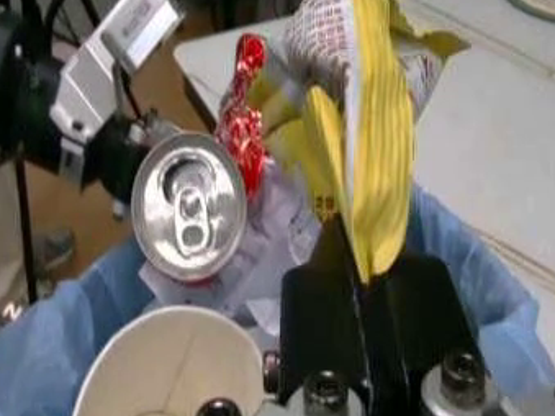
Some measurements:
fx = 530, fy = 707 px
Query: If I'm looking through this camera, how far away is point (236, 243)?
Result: 259 mm.
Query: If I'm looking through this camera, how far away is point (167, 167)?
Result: 253 mm.
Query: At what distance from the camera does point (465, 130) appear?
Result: 621 mm.
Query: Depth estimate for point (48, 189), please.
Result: 1913 mm.
